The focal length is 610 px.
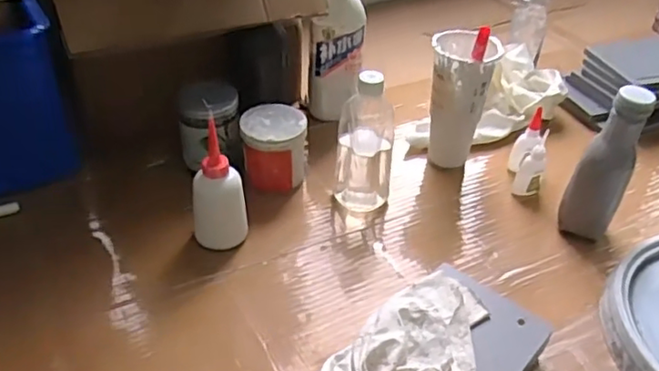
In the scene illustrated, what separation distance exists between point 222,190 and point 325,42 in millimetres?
306

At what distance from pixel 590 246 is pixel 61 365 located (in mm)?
640

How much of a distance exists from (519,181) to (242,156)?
38.0 centimetres

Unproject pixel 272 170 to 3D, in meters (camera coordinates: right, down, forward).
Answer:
(-0.074, -0.019, 0.796)

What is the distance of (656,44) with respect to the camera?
1.403 m

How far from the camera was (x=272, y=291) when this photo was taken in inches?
27.45

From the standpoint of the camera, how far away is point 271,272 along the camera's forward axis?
28.25 inches

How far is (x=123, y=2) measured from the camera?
0.741m

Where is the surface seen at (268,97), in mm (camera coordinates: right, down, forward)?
(-85, -124, 858)

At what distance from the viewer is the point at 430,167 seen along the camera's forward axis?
2.980ft

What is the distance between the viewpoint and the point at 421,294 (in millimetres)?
616

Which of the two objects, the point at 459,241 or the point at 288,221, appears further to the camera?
the point at 459,241

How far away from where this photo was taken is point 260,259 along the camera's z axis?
723 mm

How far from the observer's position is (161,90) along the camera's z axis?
0.797m

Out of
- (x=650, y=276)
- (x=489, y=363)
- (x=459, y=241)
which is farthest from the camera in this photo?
(x=459, y=241)

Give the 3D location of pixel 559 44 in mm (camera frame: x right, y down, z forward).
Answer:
(505, -310, 1329)

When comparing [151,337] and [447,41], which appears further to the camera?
[447,41]

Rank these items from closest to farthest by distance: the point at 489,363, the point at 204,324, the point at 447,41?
the point at 489,363 < the point at 204,324 < the point at 447,41

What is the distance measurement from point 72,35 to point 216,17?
17.4 cm

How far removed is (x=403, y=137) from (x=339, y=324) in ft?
1.185

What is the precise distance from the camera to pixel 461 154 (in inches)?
33.94

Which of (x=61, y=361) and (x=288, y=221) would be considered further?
(x=288, y=221)

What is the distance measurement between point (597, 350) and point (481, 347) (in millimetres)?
159
